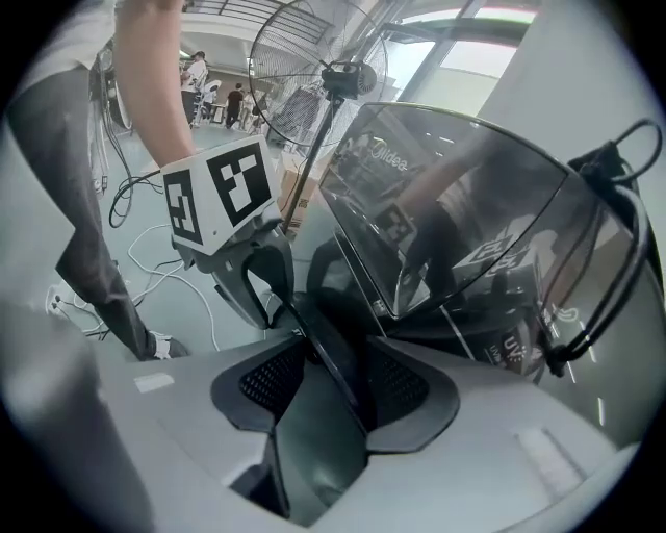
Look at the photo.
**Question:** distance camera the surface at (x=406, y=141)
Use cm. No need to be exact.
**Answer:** 8

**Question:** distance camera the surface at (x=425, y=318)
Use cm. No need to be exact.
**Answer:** 7

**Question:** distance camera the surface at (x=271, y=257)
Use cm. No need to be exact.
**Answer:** 20

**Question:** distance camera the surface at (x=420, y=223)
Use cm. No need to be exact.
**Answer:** 8

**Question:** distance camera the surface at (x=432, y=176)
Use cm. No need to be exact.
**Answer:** 7

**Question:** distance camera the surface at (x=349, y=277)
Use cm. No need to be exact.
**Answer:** 13

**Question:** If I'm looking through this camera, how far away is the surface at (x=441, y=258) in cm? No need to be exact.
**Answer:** 7

